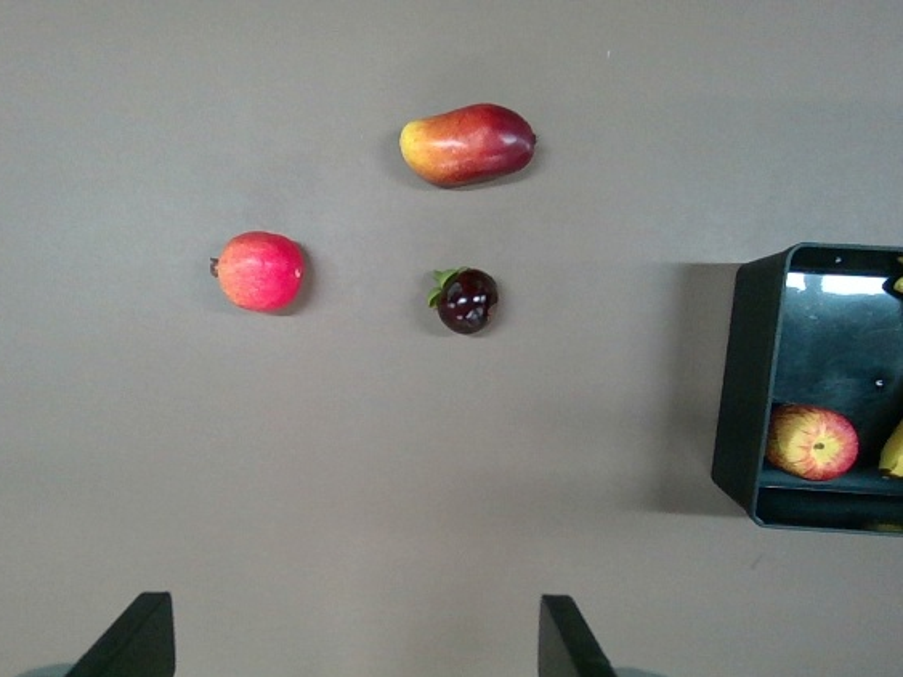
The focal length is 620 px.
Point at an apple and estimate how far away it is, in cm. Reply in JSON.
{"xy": [815, 445], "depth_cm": 55.5}
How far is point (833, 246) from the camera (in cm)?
50.0
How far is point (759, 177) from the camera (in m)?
0.59
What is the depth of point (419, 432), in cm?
64.4
